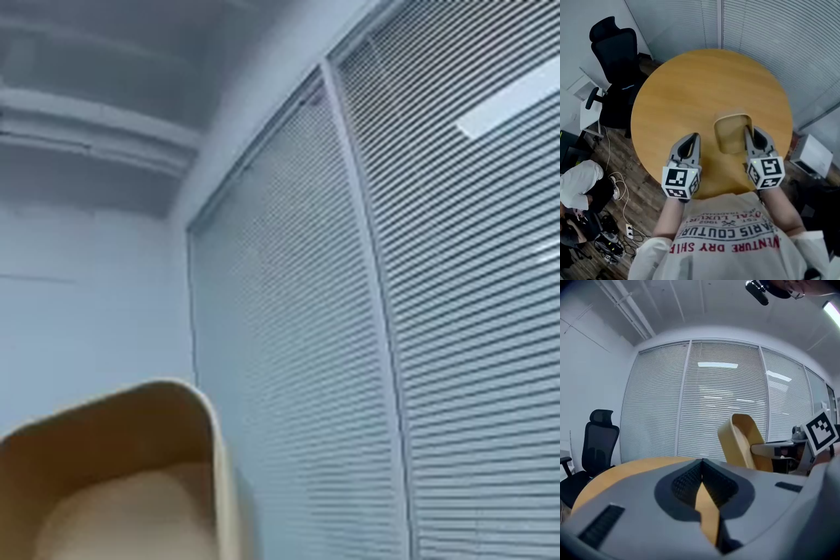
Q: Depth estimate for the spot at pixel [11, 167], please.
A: 1.75 m
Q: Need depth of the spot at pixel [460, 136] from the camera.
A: 0.83 m
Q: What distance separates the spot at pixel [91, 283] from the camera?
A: 1.70 m
